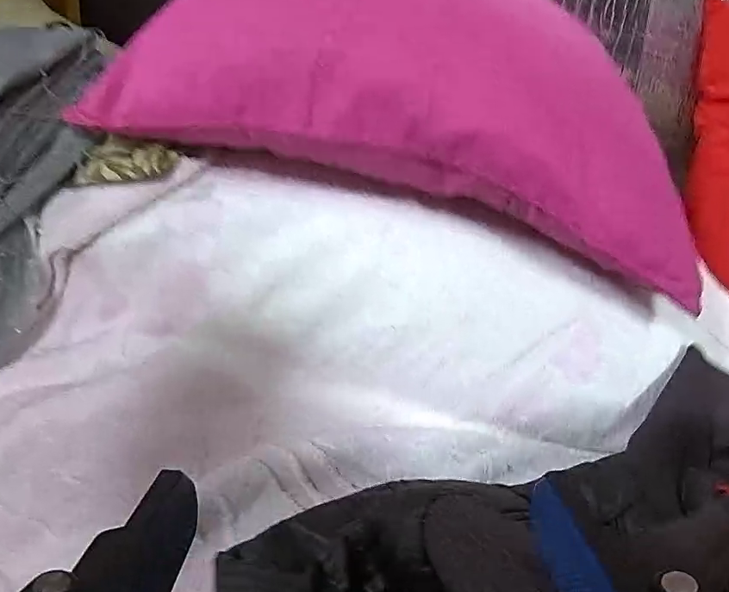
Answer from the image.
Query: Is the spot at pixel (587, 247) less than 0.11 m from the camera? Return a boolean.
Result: false
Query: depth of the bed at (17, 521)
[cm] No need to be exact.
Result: 21 cm
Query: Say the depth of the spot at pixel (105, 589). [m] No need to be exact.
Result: 0.07 m
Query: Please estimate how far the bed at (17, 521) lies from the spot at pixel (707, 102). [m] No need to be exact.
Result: 0.71 m
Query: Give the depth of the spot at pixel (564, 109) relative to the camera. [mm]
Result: 272 mm
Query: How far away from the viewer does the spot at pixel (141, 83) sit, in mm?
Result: 282 mm
